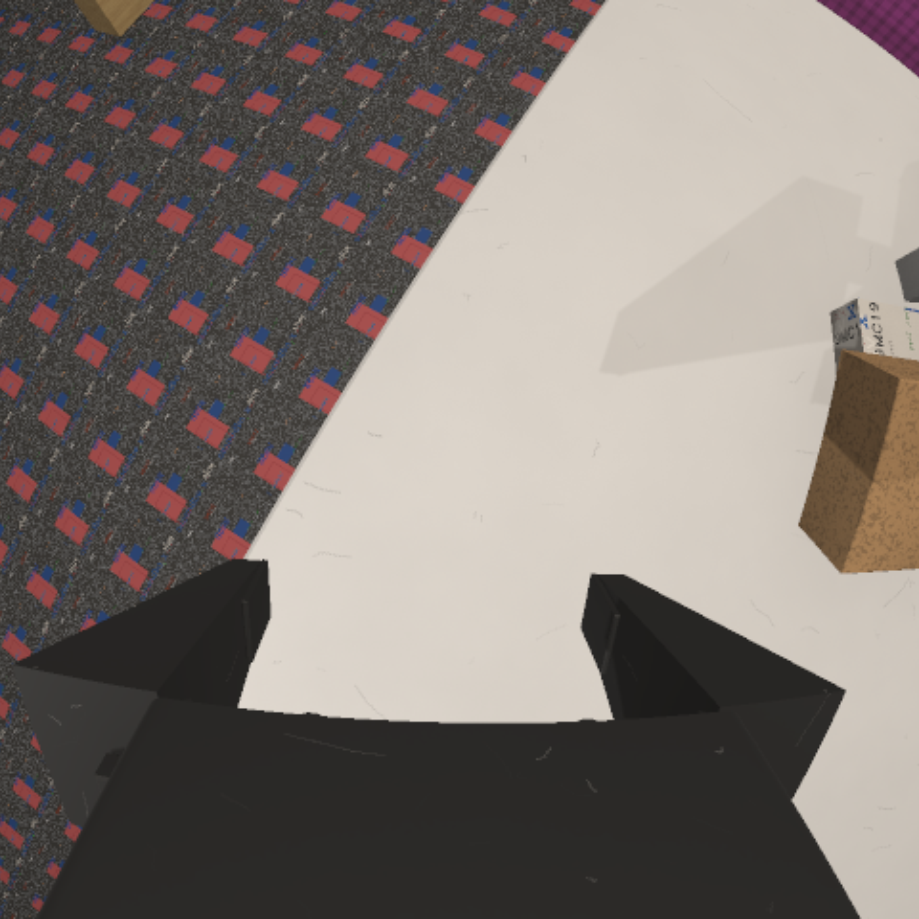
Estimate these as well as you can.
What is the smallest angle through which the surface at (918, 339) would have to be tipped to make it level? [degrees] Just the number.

0

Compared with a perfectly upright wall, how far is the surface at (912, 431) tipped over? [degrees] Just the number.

62

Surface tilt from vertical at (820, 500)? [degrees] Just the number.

0

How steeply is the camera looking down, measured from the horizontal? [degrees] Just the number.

85

